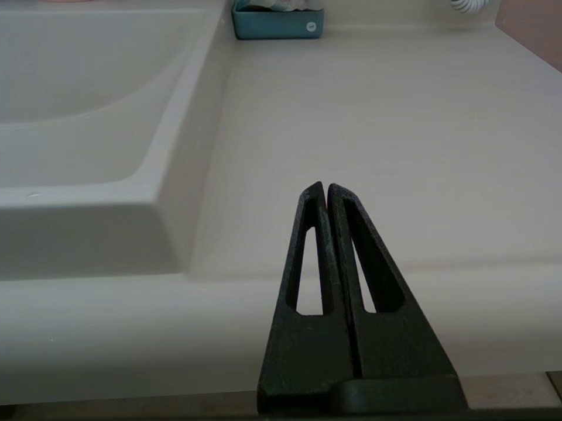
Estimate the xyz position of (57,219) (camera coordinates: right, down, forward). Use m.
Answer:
(-0.120, 0.005, 0.208)

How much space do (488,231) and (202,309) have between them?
0.197m

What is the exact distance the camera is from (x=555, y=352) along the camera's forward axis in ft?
0.727

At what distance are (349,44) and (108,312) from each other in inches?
17.38

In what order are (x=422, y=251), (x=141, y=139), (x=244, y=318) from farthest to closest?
(x=141, y=139)
(x=422, y=251)
(x=244, y=318)

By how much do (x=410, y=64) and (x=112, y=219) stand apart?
0.397 metres

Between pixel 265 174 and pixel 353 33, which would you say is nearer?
pixel 265 174

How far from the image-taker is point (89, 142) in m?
0.436

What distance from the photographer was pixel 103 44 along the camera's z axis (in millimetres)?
451

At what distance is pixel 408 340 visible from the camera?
0.074 meters

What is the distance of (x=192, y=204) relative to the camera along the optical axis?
26.2cm

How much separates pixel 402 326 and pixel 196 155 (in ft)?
0.771

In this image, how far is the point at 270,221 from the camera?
0.882 feet

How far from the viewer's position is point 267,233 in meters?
0.260

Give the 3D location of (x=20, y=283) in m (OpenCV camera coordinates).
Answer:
(-0.155, 0.044, 0.231)

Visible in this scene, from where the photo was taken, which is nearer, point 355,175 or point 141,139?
point 355,175

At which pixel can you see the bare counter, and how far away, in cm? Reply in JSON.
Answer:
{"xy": [423, 145], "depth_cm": 32.8}

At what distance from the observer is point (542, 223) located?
0.844ft
